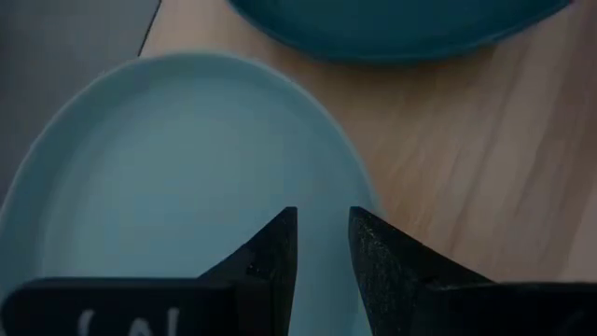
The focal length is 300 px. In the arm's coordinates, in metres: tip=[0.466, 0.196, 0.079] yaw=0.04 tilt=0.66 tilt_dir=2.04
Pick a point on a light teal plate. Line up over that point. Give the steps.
Light teal plate: at (177, 177)
Where the gripper would land: (346, 228)
Gap right in the picture ≈ -0.094 m
Gap up in the picture ≈ 0.030 m
Picture right, in the arm's axes = (cos(yaw), sin(yaw)) = (cos(0.04), sin(0.04)) = (0.999, 0.040)
Picture up, in the arm's axes = (-sin(yaw), cos(yaw)) = (-0.040, 0.999)
Move = gap right × picture right + gap up × picture up = -0.094 × (0.999, 0.040) + 0.030 × (-0.040, 0.999) = (-0.095, 0.026) m
New position = tip + move = (0.466, 0.196) + (-0.095, 0.026) = (0.371, 0.222) m
Length of the move = √((-0.095)² + 0.026²) = 0.098 m
Lined up to begin with (within 0.02 m)? 0.098 ≥ 0.02, so no
